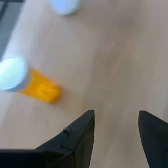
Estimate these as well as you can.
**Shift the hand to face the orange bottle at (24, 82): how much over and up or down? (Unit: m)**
0.067m left and 0.022m up

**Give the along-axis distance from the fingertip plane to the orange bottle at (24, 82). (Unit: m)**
0.010m

